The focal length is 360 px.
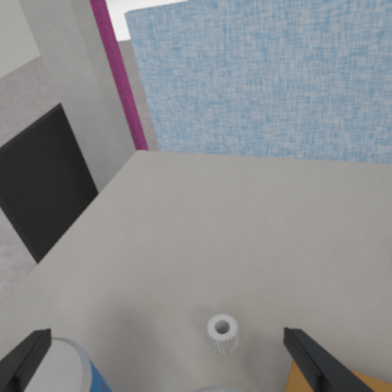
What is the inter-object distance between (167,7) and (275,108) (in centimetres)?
23.6

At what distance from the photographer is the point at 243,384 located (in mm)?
302

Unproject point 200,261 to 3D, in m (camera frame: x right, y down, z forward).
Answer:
(0.005, 0.076, 0.414)

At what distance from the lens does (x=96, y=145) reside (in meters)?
1.47

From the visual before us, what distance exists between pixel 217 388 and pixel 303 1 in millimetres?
488

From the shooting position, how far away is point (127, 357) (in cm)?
33.4

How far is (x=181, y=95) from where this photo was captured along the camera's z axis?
2.120 feet

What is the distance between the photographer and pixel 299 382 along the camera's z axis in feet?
0.88

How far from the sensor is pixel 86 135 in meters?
1.45

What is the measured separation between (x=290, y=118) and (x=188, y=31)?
214 millimetres

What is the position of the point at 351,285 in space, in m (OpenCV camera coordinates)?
(0.148, 0.087, 0.362)

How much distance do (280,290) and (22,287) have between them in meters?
0.31

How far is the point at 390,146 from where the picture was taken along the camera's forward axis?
57.7 centimetres

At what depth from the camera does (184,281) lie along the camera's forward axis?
15.56 inches

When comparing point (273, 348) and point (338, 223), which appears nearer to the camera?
point (273, 348)

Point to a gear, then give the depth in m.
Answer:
(226, 340), 0.312 m
